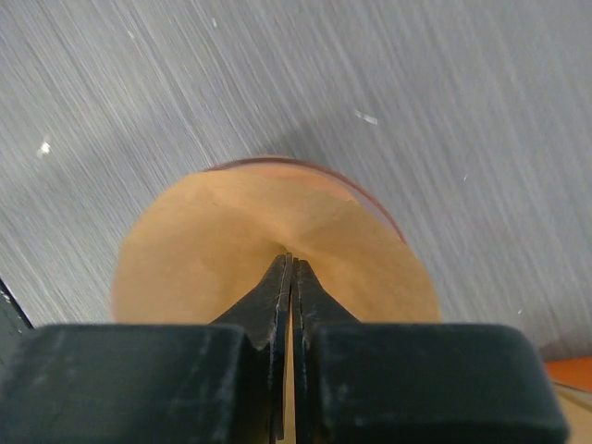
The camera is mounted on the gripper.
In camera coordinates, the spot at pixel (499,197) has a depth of 35.4 cm.
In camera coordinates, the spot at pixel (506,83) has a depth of 33.8 cm.
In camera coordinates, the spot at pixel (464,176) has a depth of 34.8 cm.
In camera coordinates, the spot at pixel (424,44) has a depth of 32.8 cm.
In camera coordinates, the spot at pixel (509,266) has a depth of 36.5 cm.
